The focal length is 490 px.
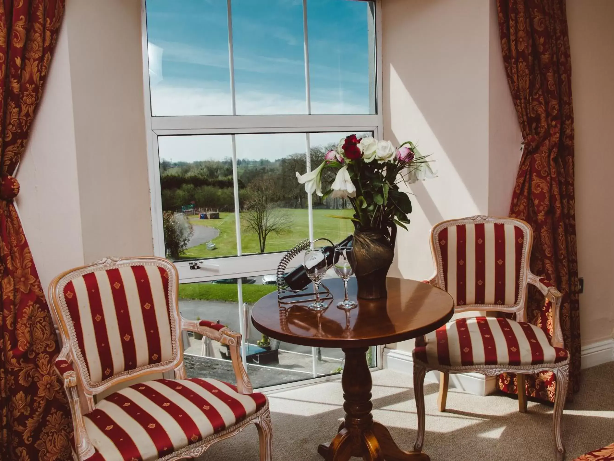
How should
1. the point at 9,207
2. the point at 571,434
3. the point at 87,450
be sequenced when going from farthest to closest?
the point at 571,434
the point at 9,207
the point at 87,450

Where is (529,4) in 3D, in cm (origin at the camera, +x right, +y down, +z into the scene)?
(118, -120, 257)

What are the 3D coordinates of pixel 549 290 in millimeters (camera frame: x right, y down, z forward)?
(1146, 282, 2284)

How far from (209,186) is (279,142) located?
0.49m

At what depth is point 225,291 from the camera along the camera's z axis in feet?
9.30

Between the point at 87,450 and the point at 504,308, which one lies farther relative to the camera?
the point at 504,308

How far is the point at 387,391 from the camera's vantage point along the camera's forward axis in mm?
2899

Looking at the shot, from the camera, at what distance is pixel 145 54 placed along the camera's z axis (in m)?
2.61

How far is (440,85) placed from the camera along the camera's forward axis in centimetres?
283

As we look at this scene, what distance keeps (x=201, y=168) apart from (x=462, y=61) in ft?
5.14

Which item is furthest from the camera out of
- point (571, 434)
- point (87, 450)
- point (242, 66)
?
point (242, 66)

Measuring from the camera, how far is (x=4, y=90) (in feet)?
6.37

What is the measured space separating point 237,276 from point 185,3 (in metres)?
1.51

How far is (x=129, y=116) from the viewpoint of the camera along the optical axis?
8.20ft

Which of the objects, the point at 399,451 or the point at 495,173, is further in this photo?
the point at 495,173

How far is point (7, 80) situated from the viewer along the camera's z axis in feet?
6.39

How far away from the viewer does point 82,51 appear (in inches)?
84.9

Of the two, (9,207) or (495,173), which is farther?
(495,173)

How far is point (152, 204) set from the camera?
2.67m

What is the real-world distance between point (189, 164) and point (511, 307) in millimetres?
1872

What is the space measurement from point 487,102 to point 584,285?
1.37m

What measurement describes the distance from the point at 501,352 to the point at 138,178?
195 centimetres

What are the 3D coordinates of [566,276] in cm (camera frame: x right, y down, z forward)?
(145, 26, 270)
